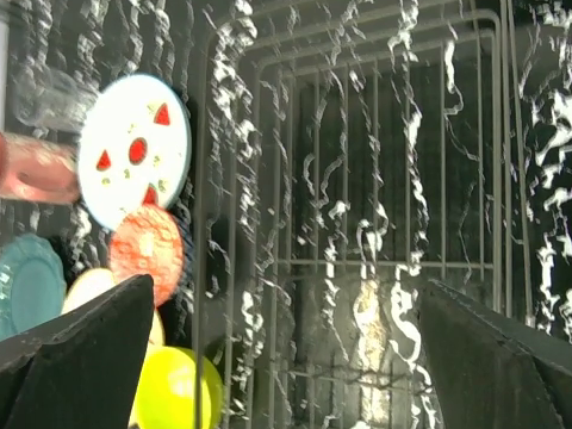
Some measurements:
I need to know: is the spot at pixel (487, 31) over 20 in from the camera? No
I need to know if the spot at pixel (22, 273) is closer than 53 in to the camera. Yes
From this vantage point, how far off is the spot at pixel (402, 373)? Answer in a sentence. It's about 16.5 in away.
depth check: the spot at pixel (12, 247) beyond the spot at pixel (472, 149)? Yes
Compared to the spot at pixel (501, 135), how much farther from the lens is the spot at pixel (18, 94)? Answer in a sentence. My estimate is 15.7 in.
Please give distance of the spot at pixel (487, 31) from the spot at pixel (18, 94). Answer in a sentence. They're about 29.2 in apart.
